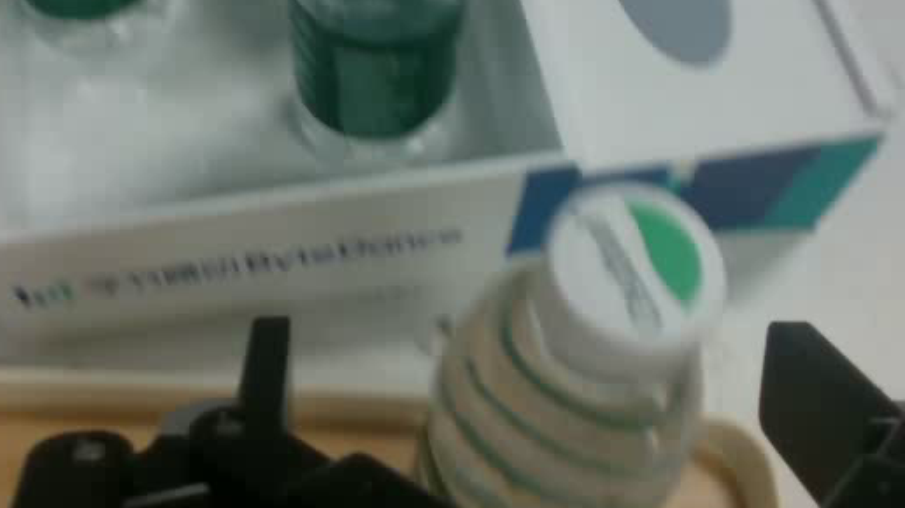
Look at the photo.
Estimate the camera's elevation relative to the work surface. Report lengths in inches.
14.4 inches.
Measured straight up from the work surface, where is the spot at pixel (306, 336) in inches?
0.0 inches.
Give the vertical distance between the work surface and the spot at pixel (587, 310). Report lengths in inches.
7.4 inches.
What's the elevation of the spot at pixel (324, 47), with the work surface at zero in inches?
3.4 inches.
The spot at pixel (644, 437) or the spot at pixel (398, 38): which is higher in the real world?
The spot at pixel (644, 437).
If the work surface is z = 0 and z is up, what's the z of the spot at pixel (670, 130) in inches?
2.8 inches.
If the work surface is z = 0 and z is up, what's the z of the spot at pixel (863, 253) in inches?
0.0 inches.
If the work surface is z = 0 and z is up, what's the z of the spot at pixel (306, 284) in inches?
0.7 inches.
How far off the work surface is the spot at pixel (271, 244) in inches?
2.0 inches.
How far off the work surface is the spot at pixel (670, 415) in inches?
6.2 inches.
